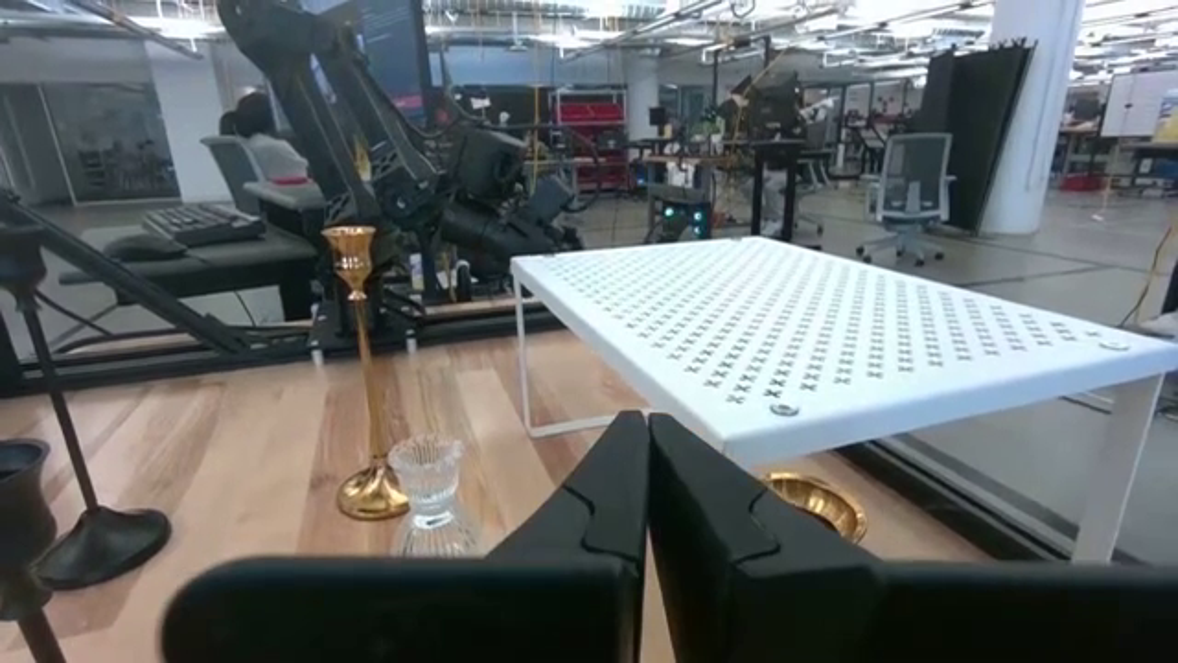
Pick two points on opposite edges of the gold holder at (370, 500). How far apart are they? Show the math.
Real size ≈ 19.5 cm
Edge pixels: (357, 228), (373, 520)
Apparent size = √((373 - 357)² + (520 - 228)²) = 292 px
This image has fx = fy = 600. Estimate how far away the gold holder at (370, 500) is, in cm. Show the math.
Distance = focal length × real size / apparent size = 600 × 19.5 / 292 = 40.1 cm
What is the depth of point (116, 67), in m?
3.456
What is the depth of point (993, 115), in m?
4.858
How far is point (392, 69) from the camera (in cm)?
98.4
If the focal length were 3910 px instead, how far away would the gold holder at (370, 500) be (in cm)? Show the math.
Distance = focal length × real size / apparent size = 3910 × 19.5 / 292 = 261.1 cm
